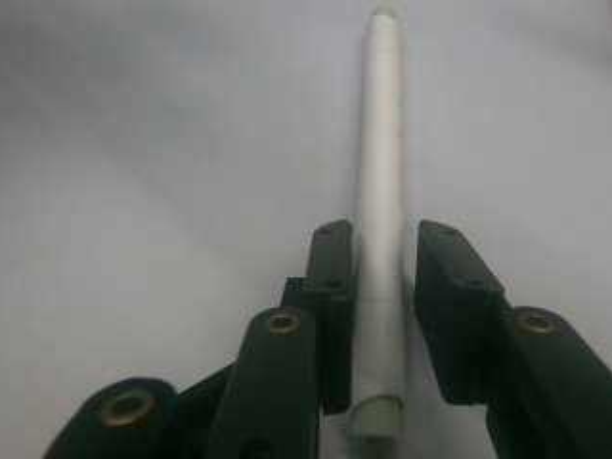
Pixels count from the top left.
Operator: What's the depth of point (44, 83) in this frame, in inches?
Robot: 6.3 in
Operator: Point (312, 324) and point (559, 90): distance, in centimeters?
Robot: 13.8 cm
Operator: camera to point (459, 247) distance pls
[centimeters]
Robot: 8.1 cm
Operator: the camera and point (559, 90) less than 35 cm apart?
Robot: Yes
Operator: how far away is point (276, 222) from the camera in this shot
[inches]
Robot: 4.8 in
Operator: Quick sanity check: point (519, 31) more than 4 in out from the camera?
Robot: Yes
